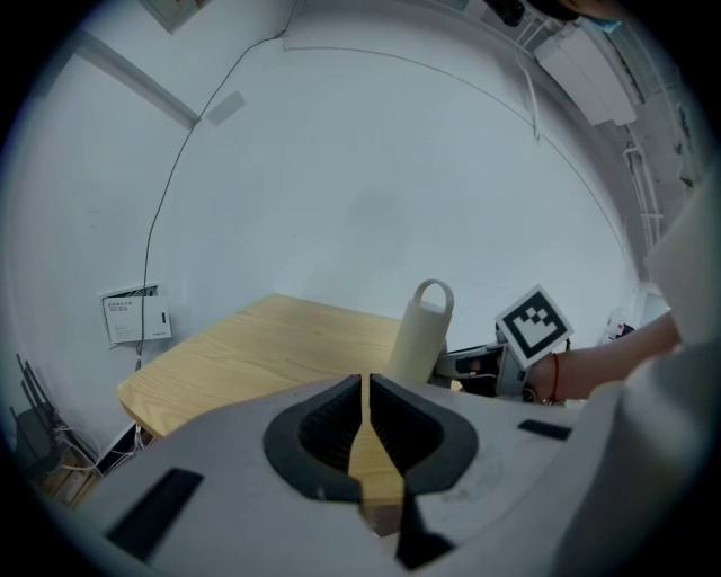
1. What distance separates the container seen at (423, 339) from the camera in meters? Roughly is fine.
around 0.18 m
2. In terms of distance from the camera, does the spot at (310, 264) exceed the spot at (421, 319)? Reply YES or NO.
YES
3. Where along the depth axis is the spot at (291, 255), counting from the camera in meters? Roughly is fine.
around 0.64 m
